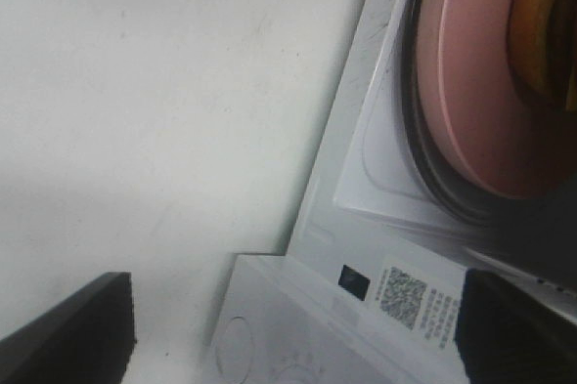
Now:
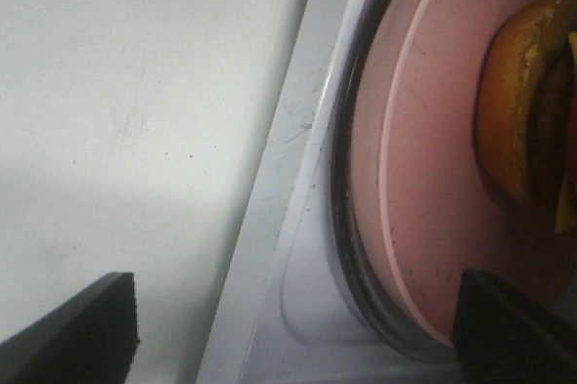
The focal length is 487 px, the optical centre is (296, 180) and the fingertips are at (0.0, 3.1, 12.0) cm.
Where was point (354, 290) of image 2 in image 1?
[416, 158]
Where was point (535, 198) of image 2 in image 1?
[551, 87]
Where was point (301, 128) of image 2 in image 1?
[380, 27]
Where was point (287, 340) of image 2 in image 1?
[366, 182]
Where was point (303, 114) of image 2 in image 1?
[382, 17]
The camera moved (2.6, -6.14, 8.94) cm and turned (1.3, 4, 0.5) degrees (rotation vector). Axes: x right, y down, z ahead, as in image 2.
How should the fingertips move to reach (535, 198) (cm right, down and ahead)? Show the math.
Match in image 1: (551, 87)
Lens distortion: small
Without the rotation = (551, 87) rotated by (-1.3, -4, -0.5) degrees = (507, 99)
Parallax in y = 99 - 198 = -99 px
Pixels from centre = 99 - 180 = -81 px
Depth = (focal length × move down - pixels from centre × move ahead) / parallax = (487 × (-6.14) - (-81) × 8.94) / (-99) = (-2990.18 - (-724.14)) / (-99) = -2266.04 / (-99) = 22.9 cm
Right of the camera = (x - centre x) × depth / focal length = (535 - 296) × 22.9 / 487 = 11.2 cm
Down from the camera = (y - centre y) × depth / focal length = (198 - 180) × 22.9 / 487 = 0.8 cm
From the fingertips = (right, down, depth) - fingertips = (11.2, 0.8, 22.9) - (0.0, 3.1, 12.0) = (11.2, -2.3, 10.9) cm
Between the fingers? no
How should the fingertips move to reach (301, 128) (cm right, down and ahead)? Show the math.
Match in image 1: (380, 27)
Lens distortion: small
Without the rotation = (380, 27) rotated by (-1.3, -4, -0.5) degrees = (344, 40)
Parallax in y = 40 - 128 = -88 px
Pixels from centre = 40 - 180 = -140 px
Depth = (focal length × move down - pixels from centre × move ahead) / parallax = (487 × (-6.14) - (-140) × 8.94) / (-88) = (-2990.18 - (-1251.6)) / (-88) = -1738.58 / (-88) = 19.8 cm
Right of the camera = (x - centre x) × depth / focal length = (301 - 296) × 19.8 / 487 = 0.2 cm
Down from the camera = (y - centre y) × depth / focal length = (128 - 180) × 19.8 / 487 = -2.1 cm
From the fingertips = (right, down, depth) - fingertips = (0.2, -2.1, 19.8) - (0.0, 3.1, 12.0) = (0.2, -5.2, 7.8) cm
Between the fingers? no
